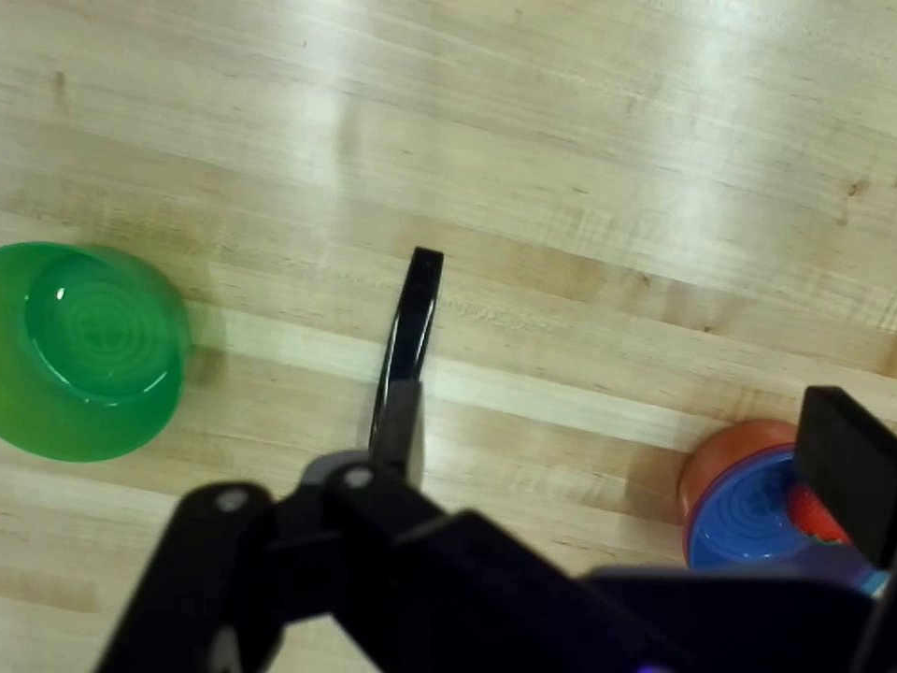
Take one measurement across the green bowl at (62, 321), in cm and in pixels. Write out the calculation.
Physical size: about 11.3 cm
Edges: (53, 458), (70, 246)
Size in pixels = sqrt((70 - 53)^2 + (458 - 246)^2) = 213 px
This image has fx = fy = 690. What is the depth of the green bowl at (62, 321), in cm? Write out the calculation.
Distance from the camera = focal length * physical size / size in pixels = 690 * 11.3 / 213 = 36.6 cm
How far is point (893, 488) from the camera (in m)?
0.125
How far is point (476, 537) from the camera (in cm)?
9.1
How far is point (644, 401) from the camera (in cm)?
41.5
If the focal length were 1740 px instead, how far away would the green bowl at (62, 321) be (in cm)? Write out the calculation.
Distance from the camera = focal length * physical size / size in pixels = 1740 * 11.3 / 213 = 92.3 cm
